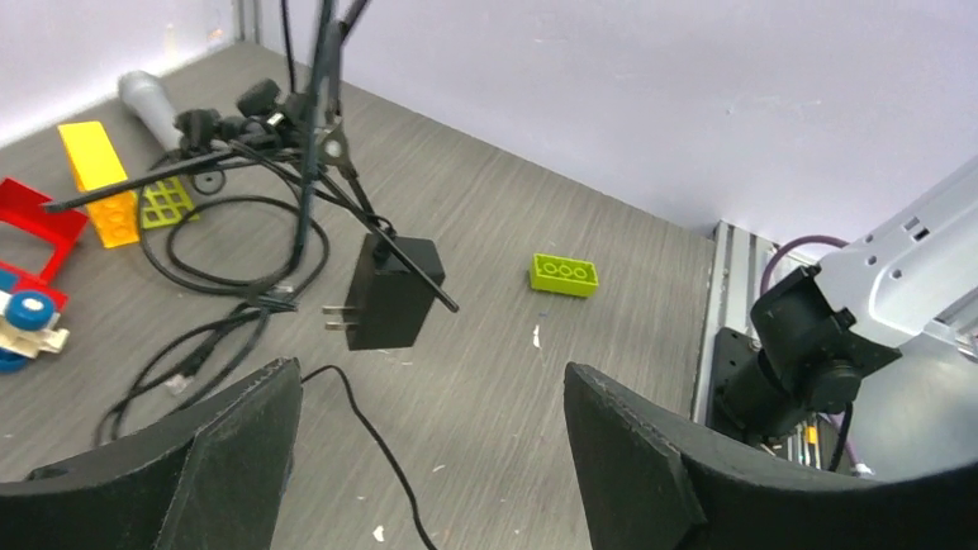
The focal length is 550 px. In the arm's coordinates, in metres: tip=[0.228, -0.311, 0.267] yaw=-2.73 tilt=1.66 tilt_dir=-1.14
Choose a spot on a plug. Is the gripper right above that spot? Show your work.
Plug: pixel (383, 313)
Spot straight below the gripper: below the picture
Gap right in the picture ≈ -0.013 m
Gap up in the picture ≈ 0.128 m
Picture right, in the arm's axes = (cos(yaw), sin(yaw)) = (cos(-2.73), sin(-2.73)) = (-0.916, -0.400)
Picture up, in the arm's axes = (-sin(yaw), cos(yaw)) = (0.400, -0.916)
Move = gap right · picture right + gap up · picture up = -0.013 · (-0.916, -0.400) + 0.128 · (0.400, -0.916) = (0.063, -0.112) m
Target = tip + move = (0.228, -0.311) + (0.063, -0.112) = (0.291, -0.423) m
Distance to move = √(0.063² + (-0.112)²) = 0.129 m
Lined up (within 0.02 m)? 0.129 ≥ 0.02, so no
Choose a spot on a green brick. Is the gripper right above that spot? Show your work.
Green brick: pixel (561, 275)
Spot straight below the gripper: below the picture
Gap right in the picture ≈ 0.160 m
Gap up in the picture ≈ 0.314 m
Picture right, in the arm's axes = (cos(yaw), sin(yaw)) = (cos(-2.73), sin(-2.73)) = (-0.916, -0.400)
Picture up, in the arm's axes = (-sin(yaw), cos(yaw)) = (0.400, -0.916)
Move = gap right · picture right + gap up · picture up = 0.160 · (-0.916, -0.400) + 0.314 · (0.400, -0.916) = (-0.021, -0.352) m
Target = tip + move = (0.228, -0.311) + (-0.021, -0.352) = (0.207, -0.663) m
Distance to move = √((-0.021)² + (-0.352)²) = 0.353 m
Lined up (within 0.02 m)? 0.353 ≥ 0.02, so no
